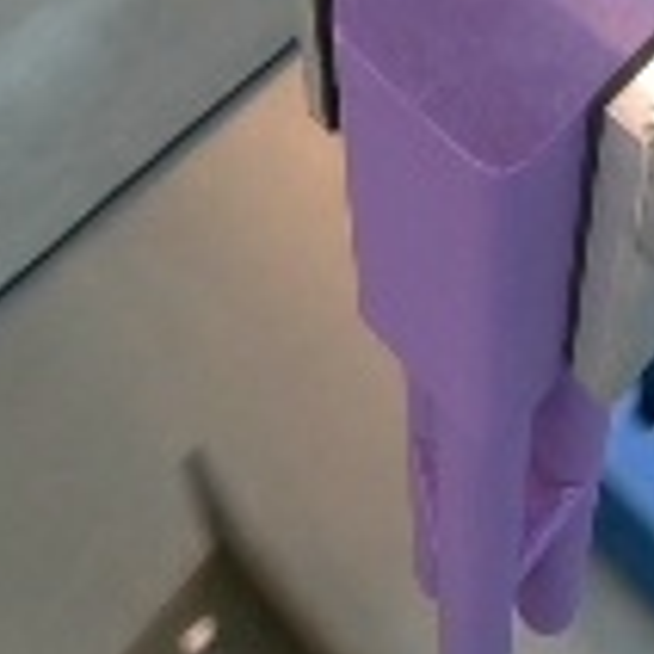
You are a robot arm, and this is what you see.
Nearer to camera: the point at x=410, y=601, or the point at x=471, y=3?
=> the point at x=471, y=3
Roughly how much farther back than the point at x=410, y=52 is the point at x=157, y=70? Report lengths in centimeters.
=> 45.4 centimetres
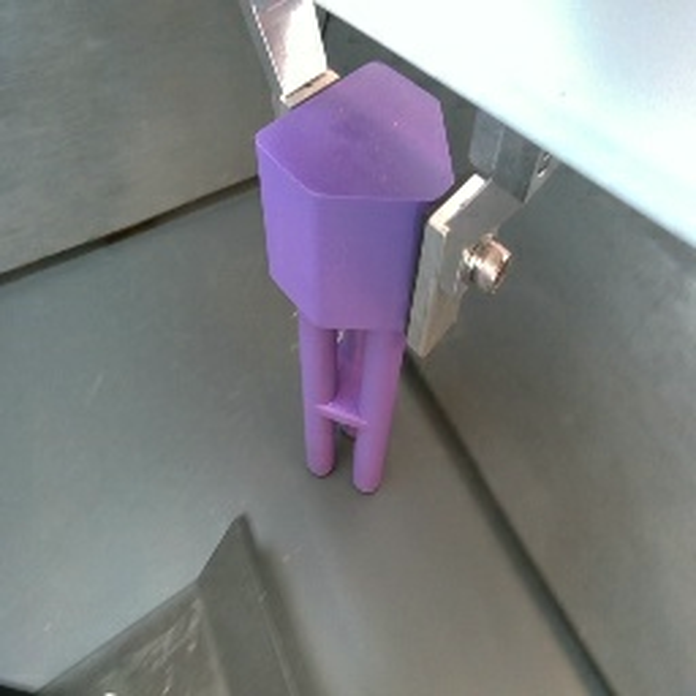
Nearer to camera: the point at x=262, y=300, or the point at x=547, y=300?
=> the point at x=547, y=300
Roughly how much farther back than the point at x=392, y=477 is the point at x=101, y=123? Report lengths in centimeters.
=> 5.7 centimetres
